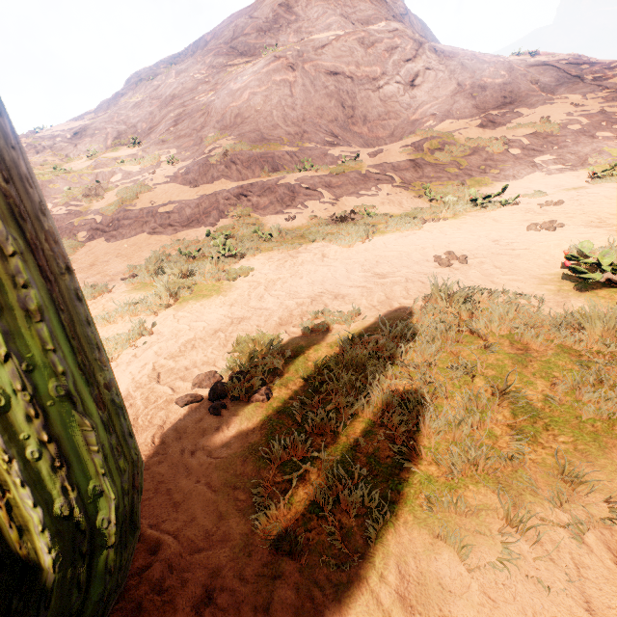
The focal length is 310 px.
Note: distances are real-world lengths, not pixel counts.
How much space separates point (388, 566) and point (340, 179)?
12883 millimetres

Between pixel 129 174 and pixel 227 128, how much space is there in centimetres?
594

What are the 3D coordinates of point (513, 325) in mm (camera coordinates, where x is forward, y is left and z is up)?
(2748, -1825, -150)

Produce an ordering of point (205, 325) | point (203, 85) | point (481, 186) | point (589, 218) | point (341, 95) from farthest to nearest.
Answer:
point (203, 85) → point (341, 95) → point (481, 186) → point (589, 218) → point (205, 325)

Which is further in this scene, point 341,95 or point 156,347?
point 341,95

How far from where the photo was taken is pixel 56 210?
14.4 metres

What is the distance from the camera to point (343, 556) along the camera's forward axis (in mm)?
1249

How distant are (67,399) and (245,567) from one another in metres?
1.04

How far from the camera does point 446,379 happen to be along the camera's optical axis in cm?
229

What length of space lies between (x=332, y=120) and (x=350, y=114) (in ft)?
5.24

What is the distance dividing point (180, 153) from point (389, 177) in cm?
1219

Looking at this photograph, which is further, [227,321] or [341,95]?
[341,95]

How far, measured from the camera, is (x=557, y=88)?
17094 millimetres

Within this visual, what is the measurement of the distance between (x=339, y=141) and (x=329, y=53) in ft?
24.9

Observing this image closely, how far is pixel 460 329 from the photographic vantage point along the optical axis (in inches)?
113

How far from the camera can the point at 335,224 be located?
378 inches

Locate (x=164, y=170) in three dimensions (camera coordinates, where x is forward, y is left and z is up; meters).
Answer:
(16.25, 7.59, 7.29)

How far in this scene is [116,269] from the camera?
855 centimetres

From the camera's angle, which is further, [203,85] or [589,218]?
[203,85]

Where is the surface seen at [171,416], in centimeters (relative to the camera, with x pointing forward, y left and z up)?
(235, 105, -83)

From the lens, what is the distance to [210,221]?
11844 mm

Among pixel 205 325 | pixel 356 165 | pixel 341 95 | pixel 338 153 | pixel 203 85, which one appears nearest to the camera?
pixel 205 325

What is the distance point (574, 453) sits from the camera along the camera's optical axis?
1.54m
